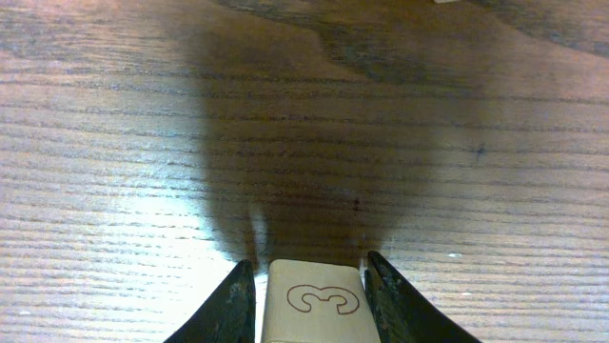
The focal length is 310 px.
Fingertips to the pale block at pixel [318, 312]: how far?
a) 2.9 cm b) 1.6 cm
Answer:
b
